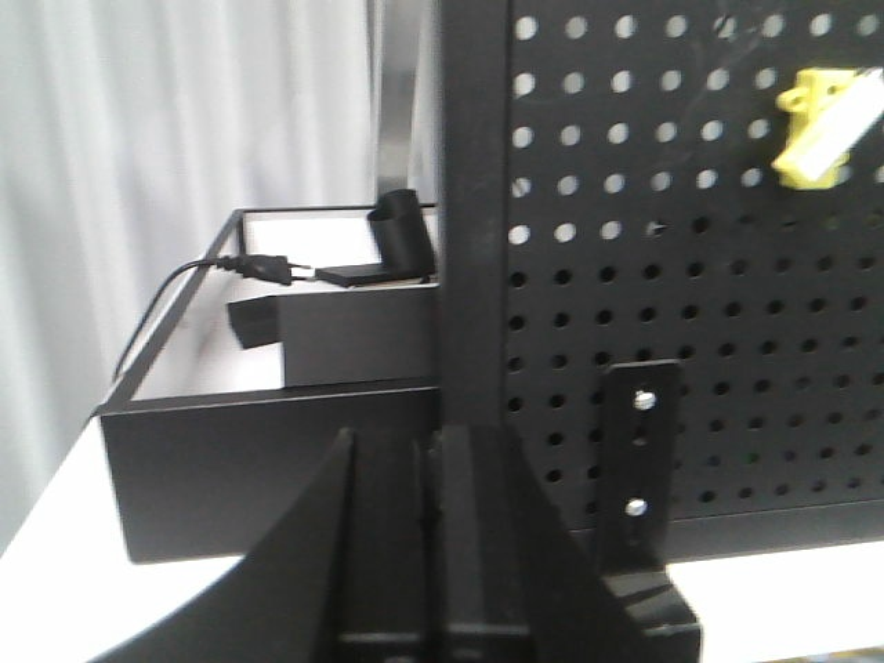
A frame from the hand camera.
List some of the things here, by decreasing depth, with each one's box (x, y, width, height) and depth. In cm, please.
- black cylindrical object: [367, 189, 68, 87]; 61.8 cm
- black cable: [113, 254, 196, 126]; 47.0 cm
- black box: [97, 210, 342, 352]; 27.9 cm
- black metal bracket: [594, 361, 108, 295]; 25.4 cm
- black metal pegboard: [500, 0, 384, 529]; 23.2 cm
- yellow plastic clip: [772, 69, 112, 120]; 21.3 cm
- black metal bracket: [97, 427, 602, 236]; 8.3 cm

